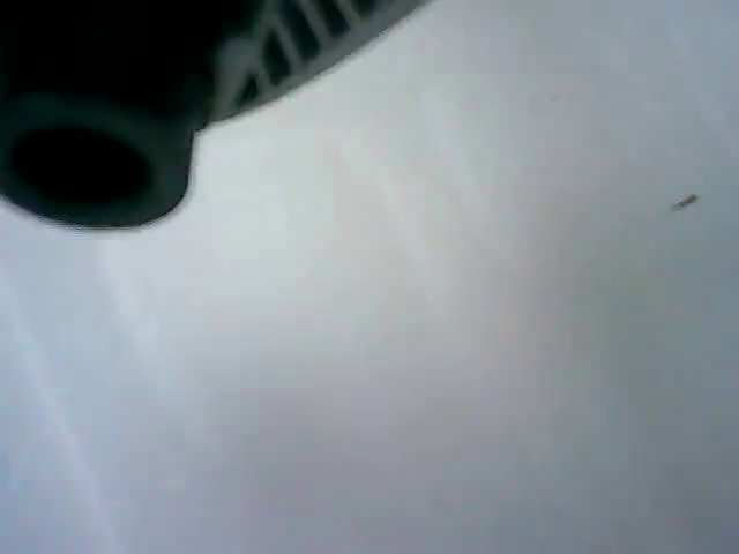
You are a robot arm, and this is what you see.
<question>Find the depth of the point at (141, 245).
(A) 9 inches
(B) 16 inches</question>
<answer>A</answer>
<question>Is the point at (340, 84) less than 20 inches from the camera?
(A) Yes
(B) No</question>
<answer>A</answer>
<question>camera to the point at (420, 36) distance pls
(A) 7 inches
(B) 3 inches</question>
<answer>A</answer>
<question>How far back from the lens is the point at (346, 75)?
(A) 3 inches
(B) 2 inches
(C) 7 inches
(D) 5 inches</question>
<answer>C</answer>
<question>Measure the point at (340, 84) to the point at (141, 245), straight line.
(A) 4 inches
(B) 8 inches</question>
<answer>A</answer>
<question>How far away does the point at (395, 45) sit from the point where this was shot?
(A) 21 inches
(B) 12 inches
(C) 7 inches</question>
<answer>C</answer>
